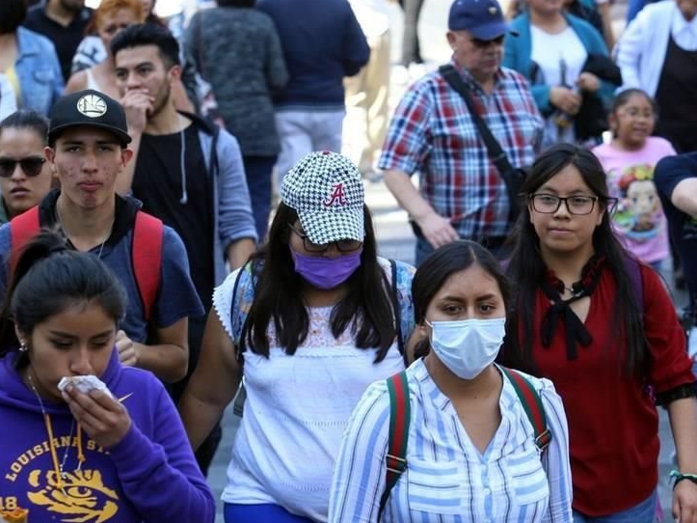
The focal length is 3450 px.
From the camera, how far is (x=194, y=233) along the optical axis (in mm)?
13708

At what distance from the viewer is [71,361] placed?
7.66m

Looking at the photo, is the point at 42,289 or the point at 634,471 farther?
the point at 634,471

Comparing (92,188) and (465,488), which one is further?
(92,188)

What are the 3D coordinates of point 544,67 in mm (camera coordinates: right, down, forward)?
(1046, -1038, 18449)

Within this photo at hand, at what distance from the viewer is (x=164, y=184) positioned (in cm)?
1353

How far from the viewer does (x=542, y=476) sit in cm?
828

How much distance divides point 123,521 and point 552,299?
3005 mm

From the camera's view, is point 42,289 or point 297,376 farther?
point 297,376

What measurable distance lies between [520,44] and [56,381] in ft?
36.2

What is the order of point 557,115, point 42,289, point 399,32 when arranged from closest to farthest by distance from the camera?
1. point 42,289
2. point 557,115
3. point 399,32

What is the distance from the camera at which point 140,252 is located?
10.7m

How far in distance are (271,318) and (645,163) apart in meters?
8.98

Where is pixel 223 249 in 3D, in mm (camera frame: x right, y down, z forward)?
(-508, -49, 13974)

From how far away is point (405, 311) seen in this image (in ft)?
33.1

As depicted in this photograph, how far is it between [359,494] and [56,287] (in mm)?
911

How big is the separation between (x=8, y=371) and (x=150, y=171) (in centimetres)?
565

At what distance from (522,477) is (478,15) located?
730 cm

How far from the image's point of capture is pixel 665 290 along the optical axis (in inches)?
425

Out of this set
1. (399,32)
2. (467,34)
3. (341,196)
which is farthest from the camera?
(399,32)

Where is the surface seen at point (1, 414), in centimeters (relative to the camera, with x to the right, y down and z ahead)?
(-79, 35, 780)

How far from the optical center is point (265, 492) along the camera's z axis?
9902 mm

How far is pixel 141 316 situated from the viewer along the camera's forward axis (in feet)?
35.8
